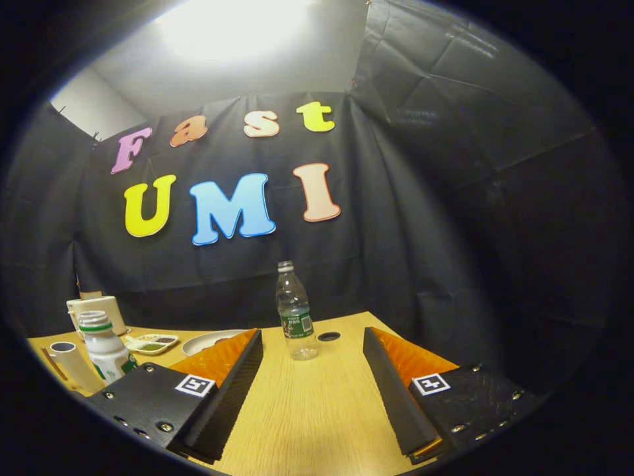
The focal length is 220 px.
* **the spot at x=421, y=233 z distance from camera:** 0.699m
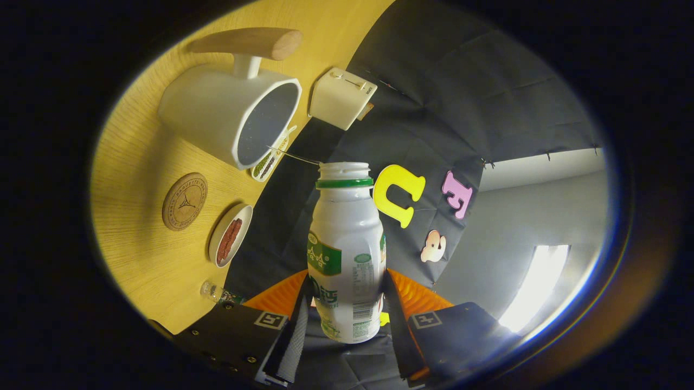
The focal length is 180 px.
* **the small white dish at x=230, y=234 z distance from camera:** 0.365m
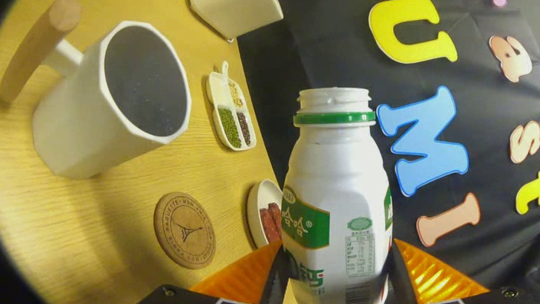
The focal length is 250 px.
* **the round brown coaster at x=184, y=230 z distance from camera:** 0.263m
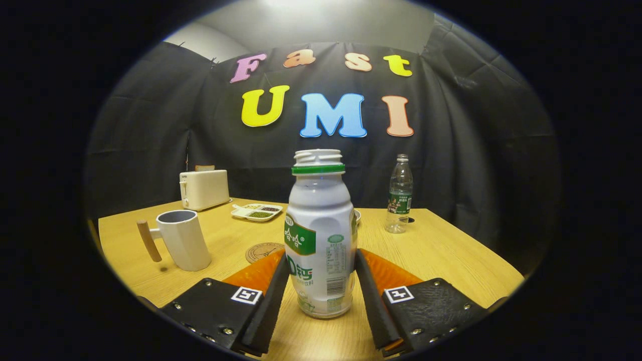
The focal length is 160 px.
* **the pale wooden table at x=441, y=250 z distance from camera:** 0.260m
